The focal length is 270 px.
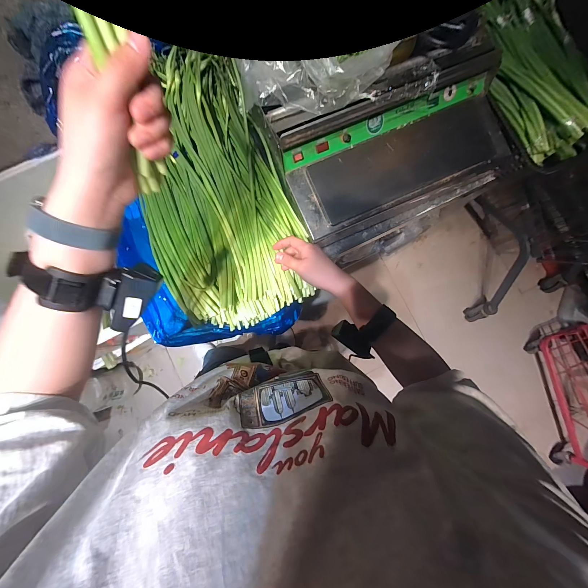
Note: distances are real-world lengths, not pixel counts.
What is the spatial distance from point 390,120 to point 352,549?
625 mm

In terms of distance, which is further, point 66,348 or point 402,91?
point 402,91

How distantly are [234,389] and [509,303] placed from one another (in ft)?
5.175

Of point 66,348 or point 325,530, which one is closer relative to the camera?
point 325,530

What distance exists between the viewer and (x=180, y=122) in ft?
1.791

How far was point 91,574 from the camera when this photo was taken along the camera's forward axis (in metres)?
0.139

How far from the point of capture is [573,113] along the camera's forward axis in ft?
1.782

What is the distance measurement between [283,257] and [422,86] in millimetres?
386

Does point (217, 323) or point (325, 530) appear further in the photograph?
point (217, 323)

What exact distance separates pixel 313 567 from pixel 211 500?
7.0 cm

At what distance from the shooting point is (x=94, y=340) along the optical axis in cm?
27.0

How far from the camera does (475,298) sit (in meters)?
1.422

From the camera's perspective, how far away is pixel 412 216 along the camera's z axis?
0.636 meters

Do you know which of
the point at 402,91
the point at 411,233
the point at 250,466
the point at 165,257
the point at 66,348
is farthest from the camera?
the point at 411,233

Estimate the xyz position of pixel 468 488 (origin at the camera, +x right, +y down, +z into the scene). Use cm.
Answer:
(13.3, 14.8, 20.7)

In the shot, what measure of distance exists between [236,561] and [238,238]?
1.584 ft

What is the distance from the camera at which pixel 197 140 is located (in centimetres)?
54.7

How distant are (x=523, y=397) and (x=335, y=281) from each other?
1601mm

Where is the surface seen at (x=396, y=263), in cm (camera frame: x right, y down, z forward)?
(51.8, -15.6, 138.1)

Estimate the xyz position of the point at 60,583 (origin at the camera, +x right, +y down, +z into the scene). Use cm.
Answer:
(-12.1, 15.0, 14.1)

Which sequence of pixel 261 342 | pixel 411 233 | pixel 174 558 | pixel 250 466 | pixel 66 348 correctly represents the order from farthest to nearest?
pixel 261 342, pixel 411 233, pixel 66 348, pixel 250 466, pixel 174 558

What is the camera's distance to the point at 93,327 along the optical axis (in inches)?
10.33

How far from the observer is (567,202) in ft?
3.542
